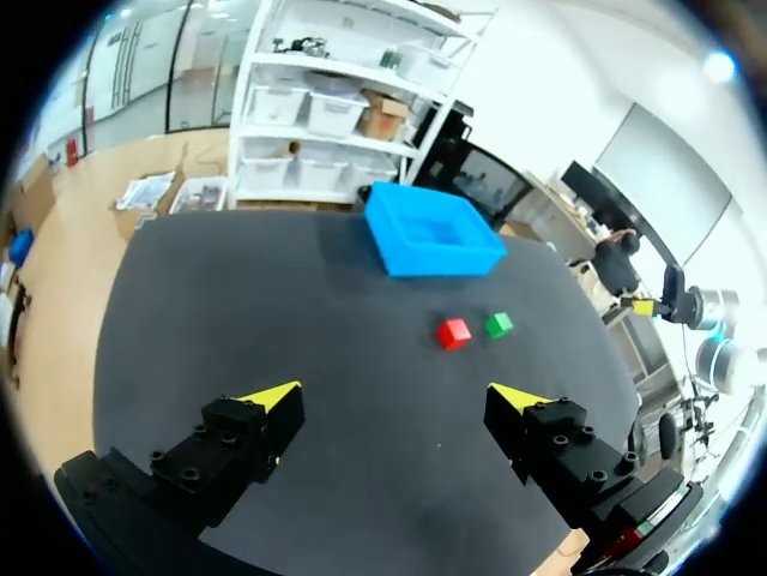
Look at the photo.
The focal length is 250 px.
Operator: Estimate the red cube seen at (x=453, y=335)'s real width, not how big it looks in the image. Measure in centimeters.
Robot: 3.9 cm.
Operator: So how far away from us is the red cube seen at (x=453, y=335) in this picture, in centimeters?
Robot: 31.8 cm.
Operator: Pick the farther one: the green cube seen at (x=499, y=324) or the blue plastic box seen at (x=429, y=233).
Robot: The blue plastic box.
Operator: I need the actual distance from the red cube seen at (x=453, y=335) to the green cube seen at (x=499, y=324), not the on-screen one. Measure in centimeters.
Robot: 10.2 cm.
